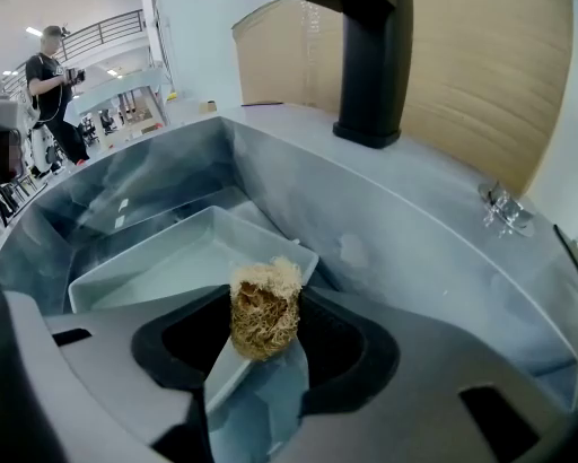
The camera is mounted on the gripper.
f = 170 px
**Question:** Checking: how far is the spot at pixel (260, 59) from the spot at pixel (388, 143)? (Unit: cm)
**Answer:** 36.8 centimetres

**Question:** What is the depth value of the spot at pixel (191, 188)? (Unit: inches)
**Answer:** 10.2 inches

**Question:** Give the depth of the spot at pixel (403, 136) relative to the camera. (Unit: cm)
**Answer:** 14.0 centimetres

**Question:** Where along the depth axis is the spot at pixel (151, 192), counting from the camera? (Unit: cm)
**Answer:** 21.6 centimetres

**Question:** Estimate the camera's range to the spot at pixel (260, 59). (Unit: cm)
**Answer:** 25.9 centimetres

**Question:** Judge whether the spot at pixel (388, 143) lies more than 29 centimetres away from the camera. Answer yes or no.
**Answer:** No

